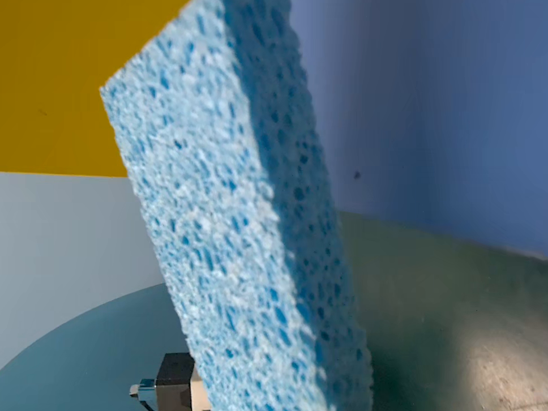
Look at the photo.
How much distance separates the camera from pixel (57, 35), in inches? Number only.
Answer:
8.6
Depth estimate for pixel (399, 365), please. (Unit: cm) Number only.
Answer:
29.5
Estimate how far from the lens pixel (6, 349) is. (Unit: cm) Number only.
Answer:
66.2
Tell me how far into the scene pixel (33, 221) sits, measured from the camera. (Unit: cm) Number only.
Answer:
61.5
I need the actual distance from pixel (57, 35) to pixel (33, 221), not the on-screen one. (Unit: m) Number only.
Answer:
0.474
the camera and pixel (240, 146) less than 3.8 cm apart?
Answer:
Nope.
